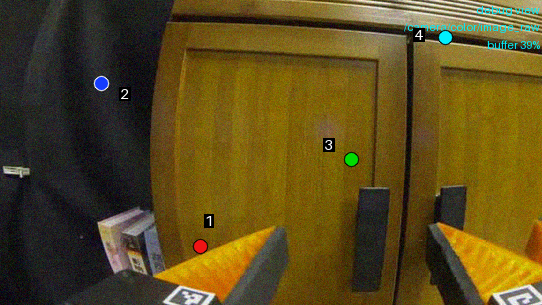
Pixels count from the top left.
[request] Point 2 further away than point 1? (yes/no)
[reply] yes
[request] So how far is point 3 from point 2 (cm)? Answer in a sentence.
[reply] It's about 76.3cm.
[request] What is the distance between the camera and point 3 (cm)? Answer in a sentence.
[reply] I'd estimate 31.0cm.
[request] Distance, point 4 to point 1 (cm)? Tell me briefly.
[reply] 40.8cm or so.
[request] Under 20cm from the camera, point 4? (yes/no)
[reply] no
